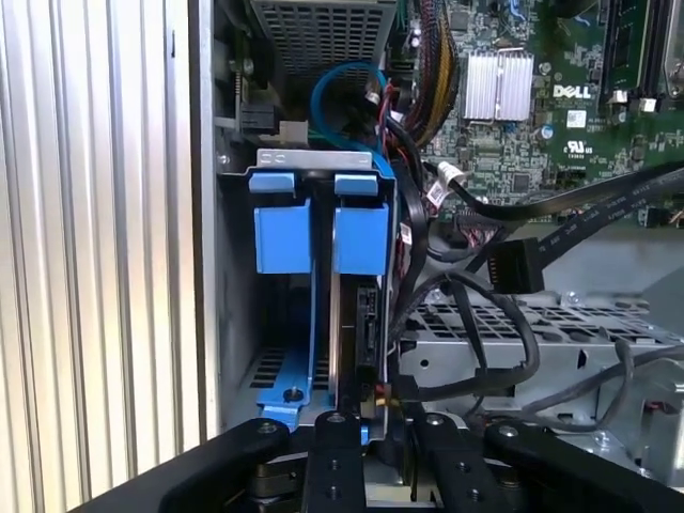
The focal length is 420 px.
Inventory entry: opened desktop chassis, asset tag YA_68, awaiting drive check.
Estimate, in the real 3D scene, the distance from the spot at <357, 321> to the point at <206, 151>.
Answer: about 88 mm
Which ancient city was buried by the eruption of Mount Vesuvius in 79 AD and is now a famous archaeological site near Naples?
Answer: Pompeii was buried by that eruption.
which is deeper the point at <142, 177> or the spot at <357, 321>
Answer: the point at <142, 177>
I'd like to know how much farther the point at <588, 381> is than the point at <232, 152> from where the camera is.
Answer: about 53 mm
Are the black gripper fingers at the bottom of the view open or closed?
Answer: They look slightly open, with a narrow gap between the two middle fingers.
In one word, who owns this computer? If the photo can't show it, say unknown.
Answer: Unknown
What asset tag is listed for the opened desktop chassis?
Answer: The asset tag listed is YA_68.
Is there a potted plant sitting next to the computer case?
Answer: No, there isn't one.
